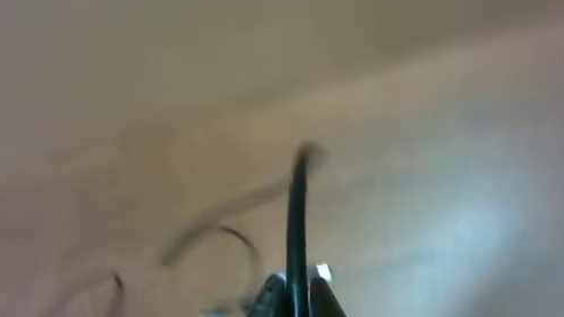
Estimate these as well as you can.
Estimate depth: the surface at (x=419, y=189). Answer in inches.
17.3 in
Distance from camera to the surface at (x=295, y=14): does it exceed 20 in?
no
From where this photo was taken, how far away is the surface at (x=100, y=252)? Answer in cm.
64.5 cm
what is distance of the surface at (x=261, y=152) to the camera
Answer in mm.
562 mm
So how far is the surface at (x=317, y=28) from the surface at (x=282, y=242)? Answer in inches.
10.9 in
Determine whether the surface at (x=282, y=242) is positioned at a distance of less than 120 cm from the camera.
yes
